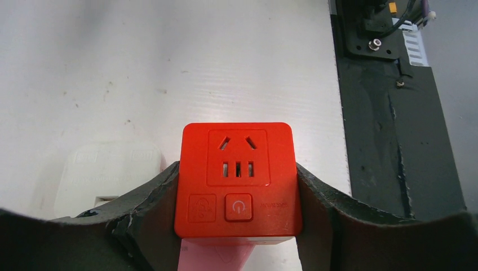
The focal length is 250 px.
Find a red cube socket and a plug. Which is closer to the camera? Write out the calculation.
Red cube socket: at (237, 177), depth: about 11.8 cm
Plug: at (110, 172), depth: about 16.2 cm
Compare the depths: 11.8 < 16.2
Closer to the camera: red cube socket
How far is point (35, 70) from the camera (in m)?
0.225
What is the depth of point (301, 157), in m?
0.237
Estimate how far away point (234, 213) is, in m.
0.110
